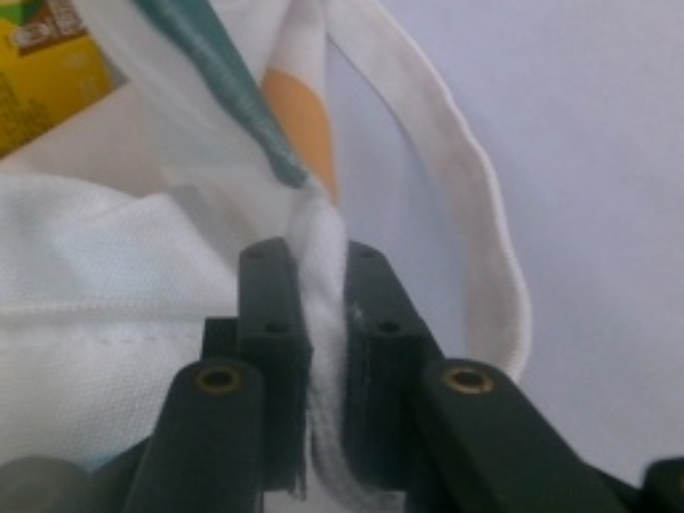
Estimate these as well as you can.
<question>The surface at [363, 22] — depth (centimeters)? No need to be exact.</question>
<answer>Around 24 cm</answer>
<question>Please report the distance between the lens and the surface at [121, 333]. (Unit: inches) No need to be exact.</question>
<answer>Around 6 in</answer>
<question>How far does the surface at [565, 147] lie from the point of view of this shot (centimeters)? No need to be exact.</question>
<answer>Around 23 cm</answer>
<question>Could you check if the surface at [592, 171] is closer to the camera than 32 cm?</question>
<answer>Yes</answer>
